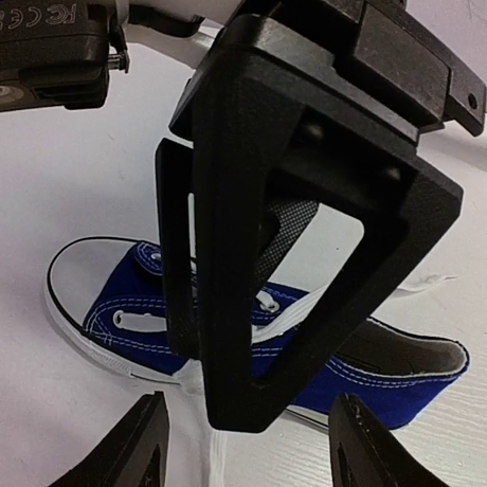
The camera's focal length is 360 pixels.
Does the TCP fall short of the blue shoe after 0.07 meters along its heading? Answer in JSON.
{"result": true}
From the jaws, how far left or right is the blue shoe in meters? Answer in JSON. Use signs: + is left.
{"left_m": 0.088}
